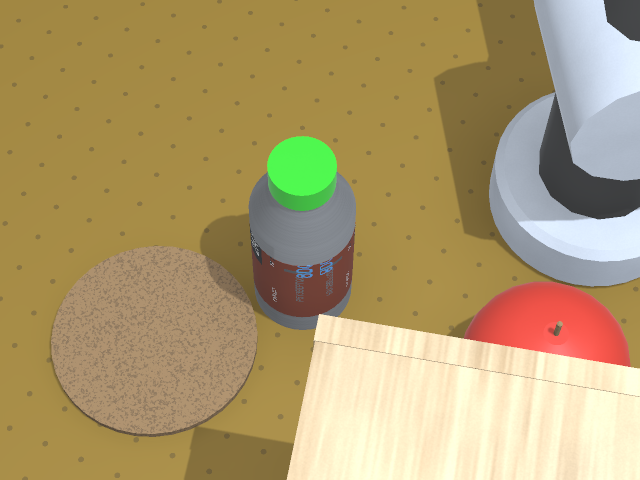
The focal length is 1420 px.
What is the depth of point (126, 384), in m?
0.681
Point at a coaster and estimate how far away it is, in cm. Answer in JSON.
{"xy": [154, 341], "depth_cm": 69.2}
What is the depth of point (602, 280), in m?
0.702
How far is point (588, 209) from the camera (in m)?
0.685
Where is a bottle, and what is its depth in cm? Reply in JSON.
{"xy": [302, 234], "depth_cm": 62.3}
